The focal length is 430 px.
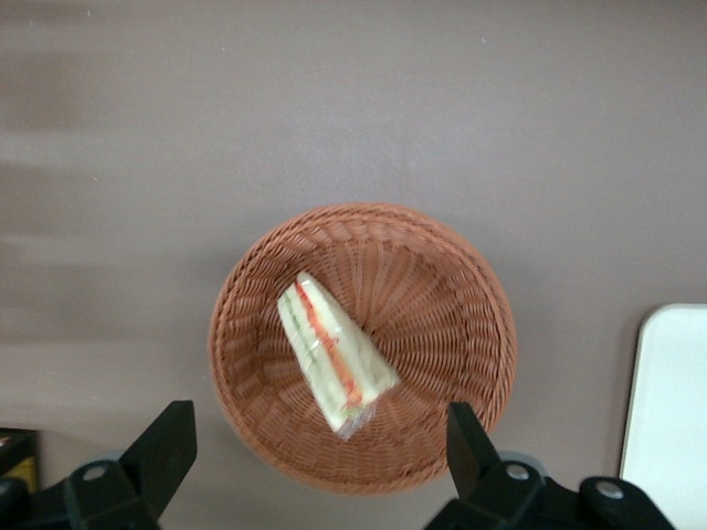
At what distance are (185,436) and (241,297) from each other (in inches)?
10.82

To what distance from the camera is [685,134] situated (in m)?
0.418

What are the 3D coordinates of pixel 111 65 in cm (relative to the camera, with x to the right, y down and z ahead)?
(-24.2, -20.2, 41.9)

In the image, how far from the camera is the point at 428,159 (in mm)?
427

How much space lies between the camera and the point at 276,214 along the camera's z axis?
1.441 ft

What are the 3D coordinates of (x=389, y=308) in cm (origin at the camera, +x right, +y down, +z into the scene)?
(3.3, 3.9, 43.8)

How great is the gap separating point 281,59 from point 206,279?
0.771ft

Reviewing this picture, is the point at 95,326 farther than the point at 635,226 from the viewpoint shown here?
Yes

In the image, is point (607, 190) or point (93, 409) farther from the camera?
point (93, 409)

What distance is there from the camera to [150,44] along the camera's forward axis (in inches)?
16.33

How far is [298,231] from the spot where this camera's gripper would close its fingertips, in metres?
0.243

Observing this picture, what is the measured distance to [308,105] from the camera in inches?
16.58

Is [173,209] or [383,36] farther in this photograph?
[173,209]

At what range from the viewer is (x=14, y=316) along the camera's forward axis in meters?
0.463

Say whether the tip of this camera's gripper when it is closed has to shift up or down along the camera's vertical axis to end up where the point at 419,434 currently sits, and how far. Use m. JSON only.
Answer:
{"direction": "down", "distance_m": 0.121}

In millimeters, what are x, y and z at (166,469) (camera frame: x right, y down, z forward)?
(-56, 58, 125)

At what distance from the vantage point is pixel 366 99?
0.419 meters

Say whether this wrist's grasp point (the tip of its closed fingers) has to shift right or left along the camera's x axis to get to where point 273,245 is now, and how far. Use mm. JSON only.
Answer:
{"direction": "left", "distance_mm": 63}

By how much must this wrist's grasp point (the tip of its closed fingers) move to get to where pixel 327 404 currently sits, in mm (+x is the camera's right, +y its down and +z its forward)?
(-11, 55, 181)

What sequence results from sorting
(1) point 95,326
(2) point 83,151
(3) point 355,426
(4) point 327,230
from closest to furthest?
(3) point 355,426 < (4) point 327,230 < (2) point 83,151 < (1) point 95,326

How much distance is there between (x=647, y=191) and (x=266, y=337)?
1.365 ft

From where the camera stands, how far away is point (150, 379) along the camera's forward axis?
472 millimetres

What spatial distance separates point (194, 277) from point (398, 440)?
27.7 centimetres

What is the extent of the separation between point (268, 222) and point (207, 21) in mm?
201

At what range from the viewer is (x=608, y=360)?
0.458 metres

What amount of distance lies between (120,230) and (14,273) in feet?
0.419

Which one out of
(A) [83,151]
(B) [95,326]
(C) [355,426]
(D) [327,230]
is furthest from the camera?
(B) [95,326]
